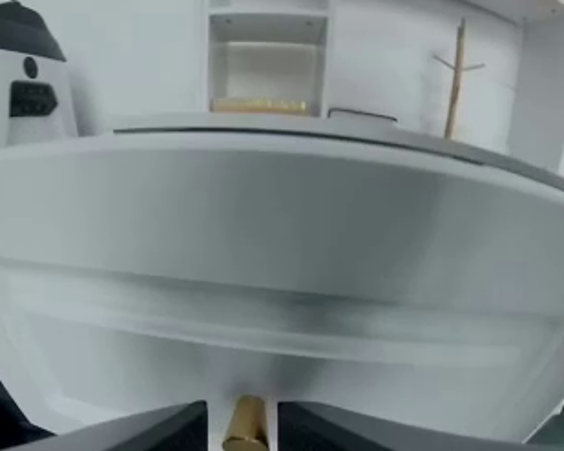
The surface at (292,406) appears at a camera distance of 8.7 centimetres.
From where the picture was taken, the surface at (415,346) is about 10.5 centimetres away.
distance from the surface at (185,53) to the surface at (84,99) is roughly 39.9 centimetres
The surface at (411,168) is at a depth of 8.2 centimetres.
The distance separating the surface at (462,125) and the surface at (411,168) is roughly 101.4 centimetres.
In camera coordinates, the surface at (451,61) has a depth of 79.3 centimetres.
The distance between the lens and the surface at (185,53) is 78.7 centimetres.
